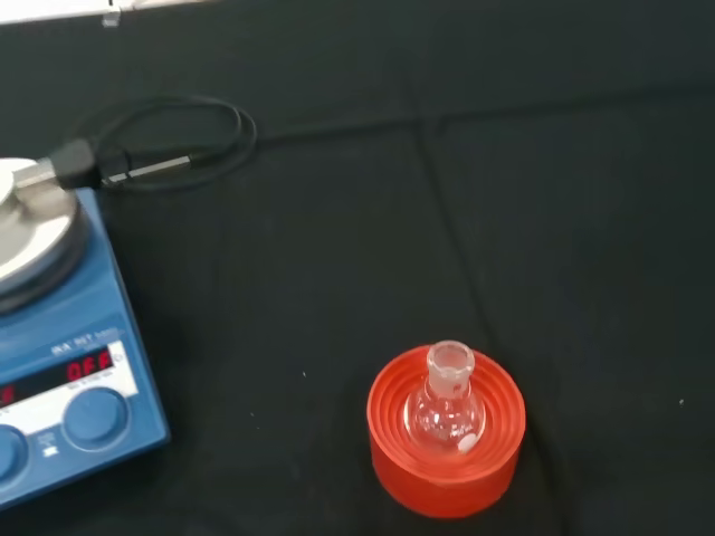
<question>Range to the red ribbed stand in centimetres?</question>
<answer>approximately 40.6 cm</answer>
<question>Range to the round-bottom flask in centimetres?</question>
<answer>approximately 40.1 cm</answer>
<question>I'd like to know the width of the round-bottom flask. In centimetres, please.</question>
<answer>approximately 4.1 cm</answer>
